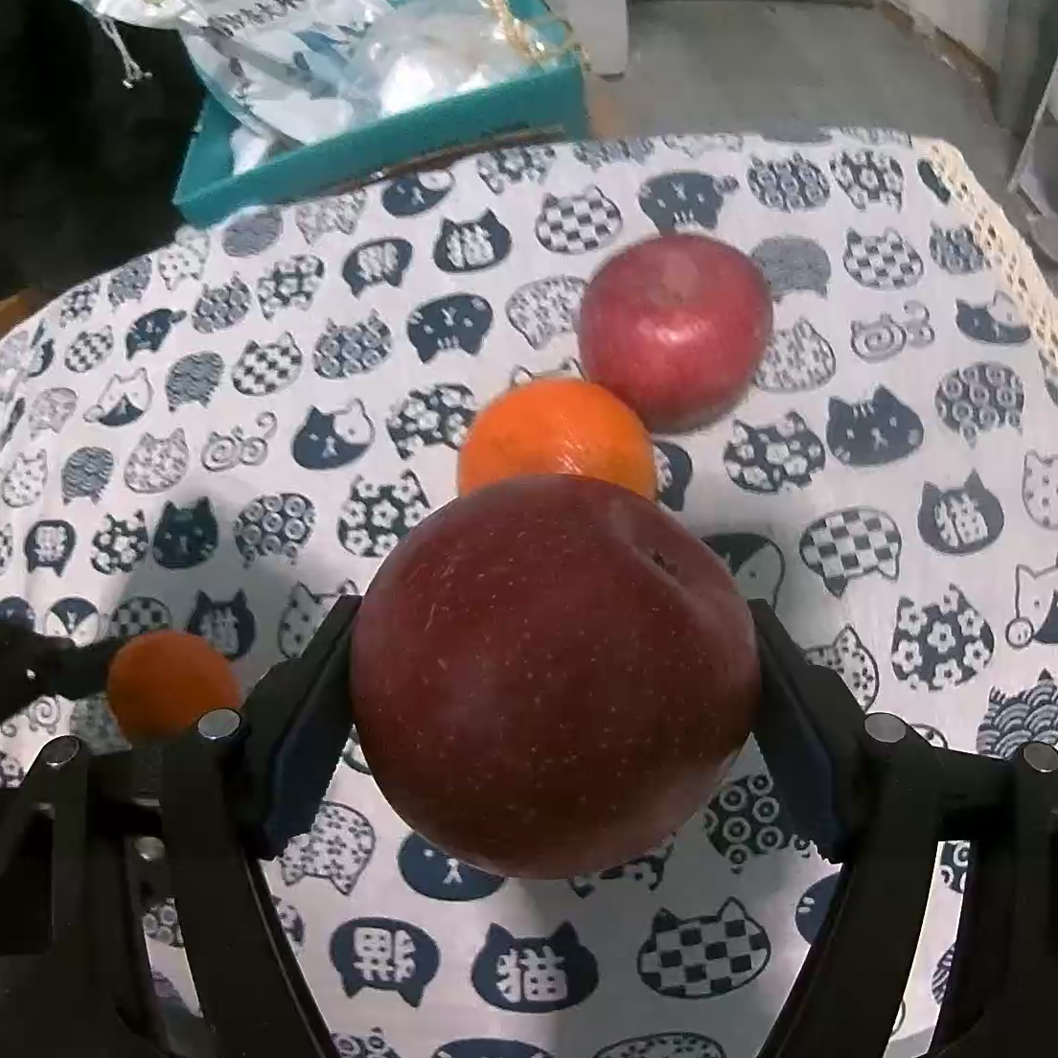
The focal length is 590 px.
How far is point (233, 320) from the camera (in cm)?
28.3
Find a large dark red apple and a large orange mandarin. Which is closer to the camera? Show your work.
Large dark red apple: at (557, 652), depth: about 6.9 cm
Large orange mandarin: at (578, 427), depth: about 17.7 cm
Compare the depths: 6.9 < 17.7
Closer: large dark red apple
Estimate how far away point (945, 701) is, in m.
0.160
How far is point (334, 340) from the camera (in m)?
0.272
